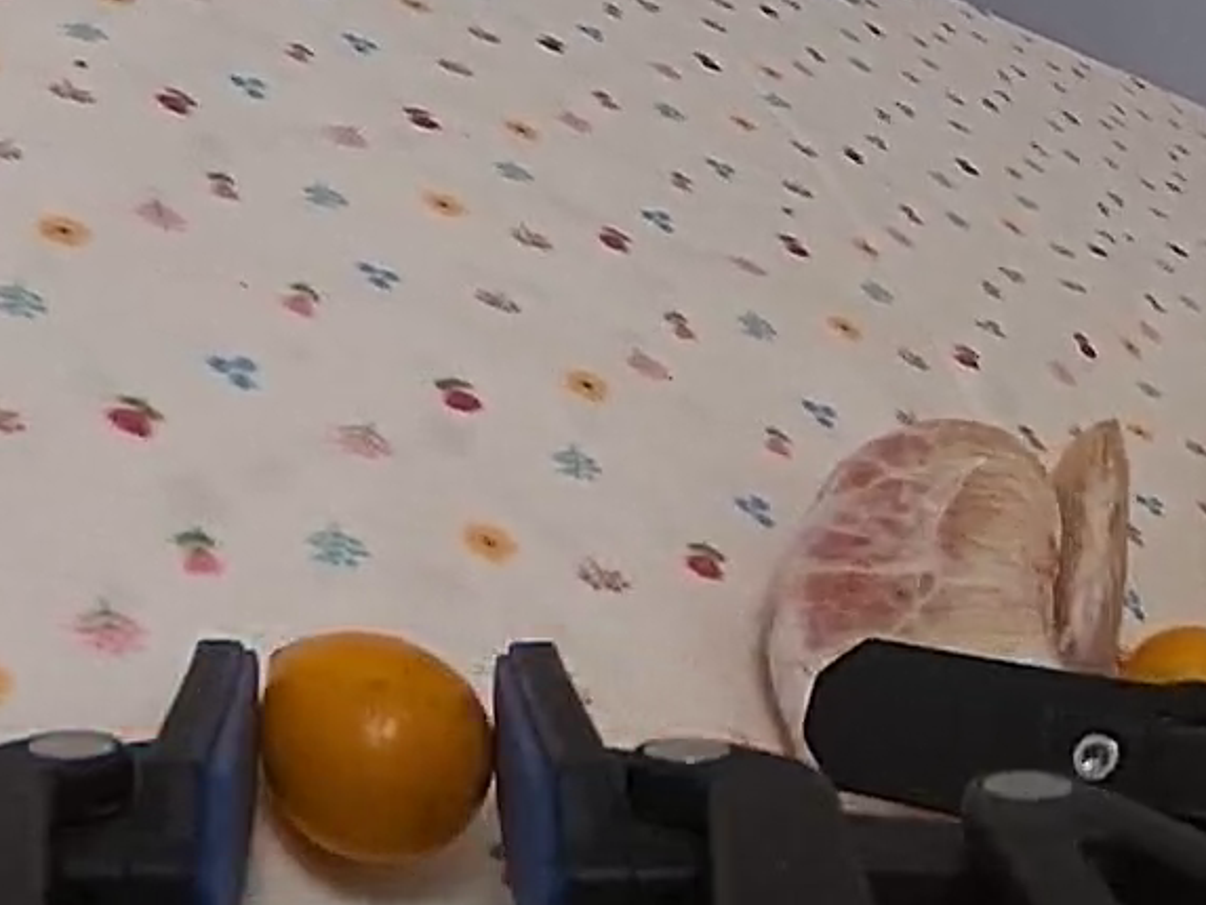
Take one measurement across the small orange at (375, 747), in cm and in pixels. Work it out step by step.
Real size ≈ 2.2 cm
Edges: (375, 634), (375, 861)
Size in pixels = 861 - 634 = 227 px
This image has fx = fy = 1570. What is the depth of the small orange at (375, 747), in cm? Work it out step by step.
Distance = focal length * real size / size in pixels = 1570 * 2.2 / 227 = 15.2 cm
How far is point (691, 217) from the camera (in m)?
0.322
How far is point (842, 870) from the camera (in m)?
0.085
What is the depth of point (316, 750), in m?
0.143
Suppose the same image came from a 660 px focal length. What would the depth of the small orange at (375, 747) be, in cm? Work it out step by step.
Distance = focal length * real size / size in pixels = 660 * 2.2 / 227 = 6.4 cm
